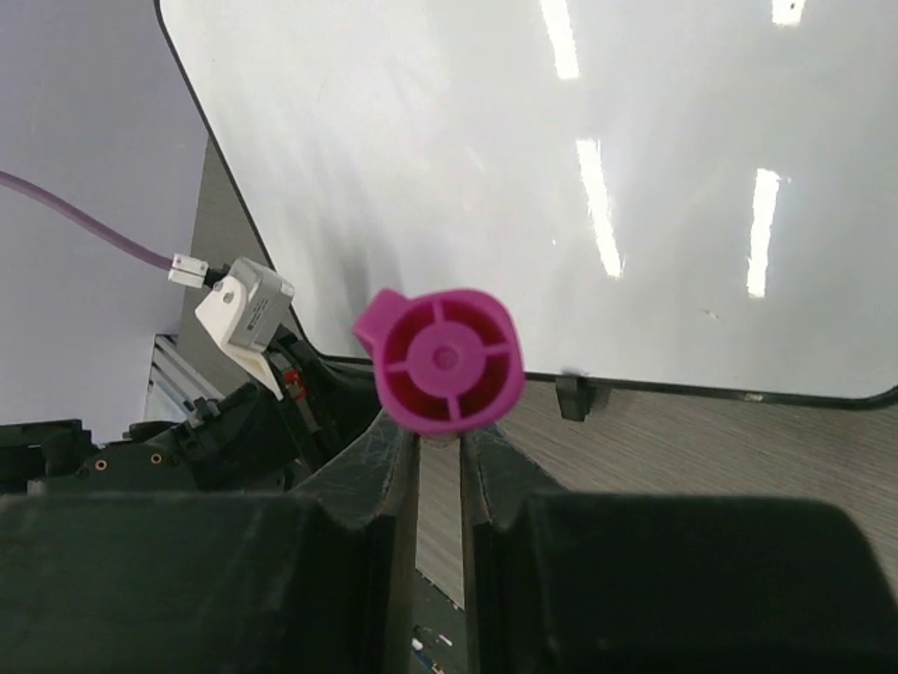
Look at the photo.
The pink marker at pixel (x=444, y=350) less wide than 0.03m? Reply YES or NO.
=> YES
